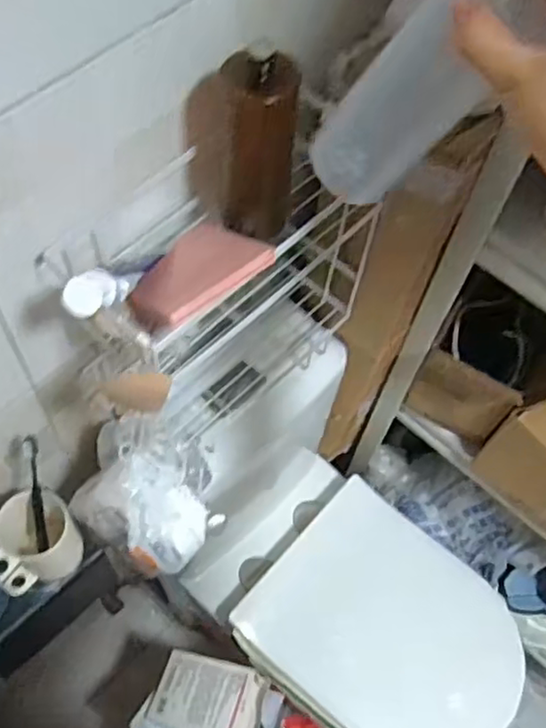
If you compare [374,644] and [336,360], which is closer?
[336,360]

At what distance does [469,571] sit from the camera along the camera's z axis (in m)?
1.09

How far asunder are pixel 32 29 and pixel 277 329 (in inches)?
19.85

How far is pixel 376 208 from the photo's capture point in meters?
0.74

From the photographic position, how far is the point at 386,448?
51.33 inches

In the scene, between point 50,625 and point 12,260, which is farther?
point 50,625

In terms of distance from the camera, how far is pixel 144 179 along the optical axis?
651mm

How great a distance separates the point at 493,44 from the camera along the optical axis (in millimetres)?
391

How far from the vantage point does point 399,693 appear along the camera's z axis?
1.00 m

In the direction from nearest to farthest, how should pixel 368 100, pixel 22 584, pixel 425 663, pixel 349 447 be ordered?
1. pixel 368 100
2. pixel 22 584
3. pixel 425 663
4. pixel 349 447

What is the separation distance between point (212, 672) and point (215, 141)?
81.7 cm

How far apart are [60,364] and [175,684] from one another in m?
0.63

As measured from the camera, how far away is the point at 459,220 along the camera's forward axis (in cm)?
79.0

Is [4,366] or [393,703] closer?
[4,366]

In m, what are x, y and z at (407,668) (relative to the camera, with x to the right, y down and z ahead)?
(0.217, 0.489, 1.023)

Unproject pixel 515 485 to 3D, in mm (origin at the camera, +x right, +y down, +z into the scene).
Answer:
(345, 178, 969)

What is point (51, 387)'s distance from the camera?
0.73 metres

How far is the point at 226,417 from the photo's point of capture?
81.7 centimetres

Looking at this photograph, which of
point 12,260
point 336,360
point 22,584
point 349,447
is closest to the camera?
point 12,260

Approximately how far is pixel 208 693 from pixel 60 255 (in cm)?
75.7

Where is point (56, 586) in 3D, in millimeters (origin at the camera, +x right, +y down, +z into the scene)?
(-265, 271, 762)

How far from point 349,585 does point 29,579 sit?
0.54m

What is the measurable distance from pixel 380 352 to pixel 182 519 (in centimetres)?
40.9
